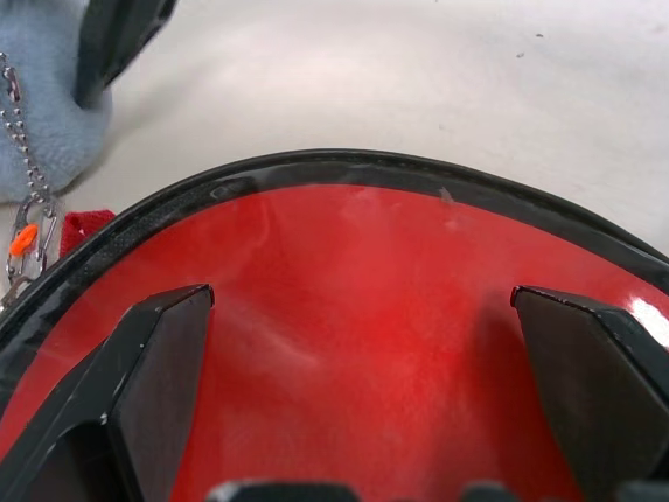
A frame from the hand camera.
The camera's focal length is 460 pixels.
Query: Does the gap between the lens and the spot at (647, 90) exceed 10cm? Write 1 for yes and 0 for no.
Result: 1
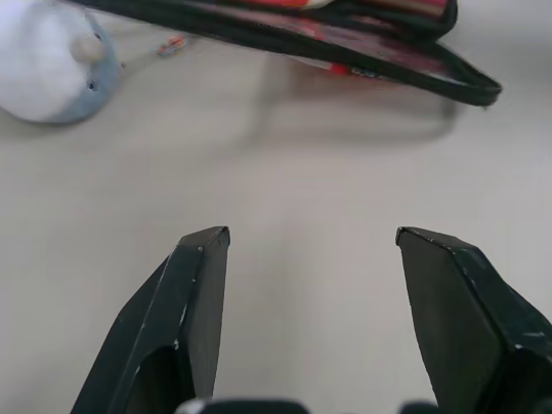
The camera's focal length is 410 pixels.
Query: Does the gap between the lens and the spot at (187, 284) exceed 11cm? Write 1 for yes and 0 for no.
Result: 0
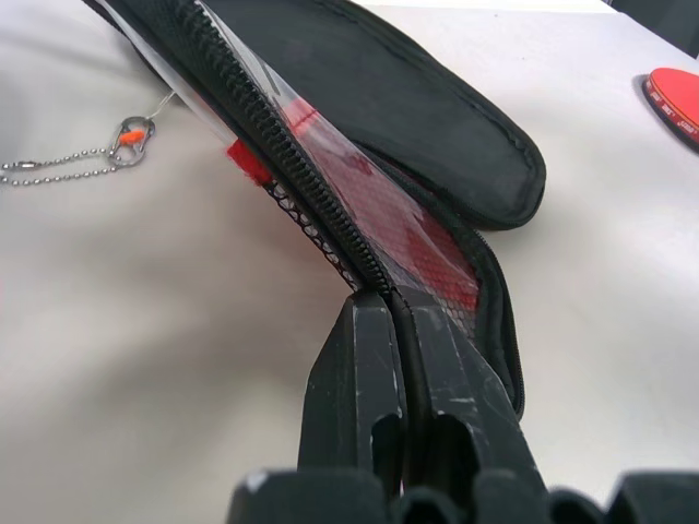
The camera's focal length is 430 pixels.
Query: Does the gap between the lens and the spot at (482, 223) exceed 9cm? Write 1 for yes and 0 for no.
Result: 1
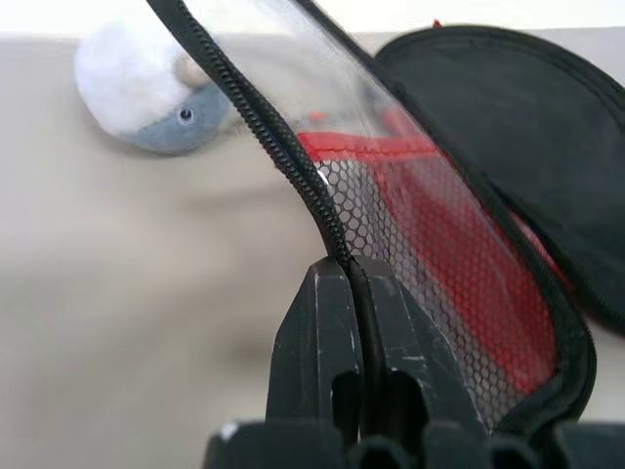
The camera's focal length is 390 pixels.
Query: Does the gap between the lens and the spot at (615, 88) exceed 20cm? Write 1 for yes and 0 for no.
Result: 1
